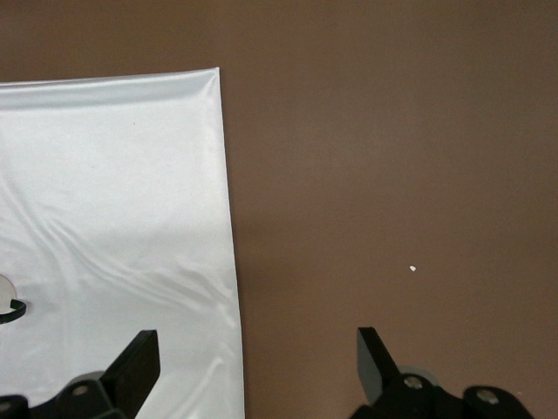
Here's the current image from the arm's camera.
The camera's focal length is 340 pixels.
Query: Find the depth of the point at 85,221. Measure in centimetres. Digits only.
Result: 57.3
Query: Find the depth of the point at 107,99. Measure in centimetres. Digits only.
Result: 55.8
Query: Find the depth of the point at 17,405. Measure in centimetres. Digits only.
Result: 9.7
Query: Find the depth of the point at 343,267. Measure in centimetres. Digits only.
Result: 57.5
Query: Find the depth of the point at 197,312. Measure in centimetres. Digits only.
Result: 58.2
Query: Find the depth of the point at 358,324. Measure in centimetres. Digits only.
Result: 58.3
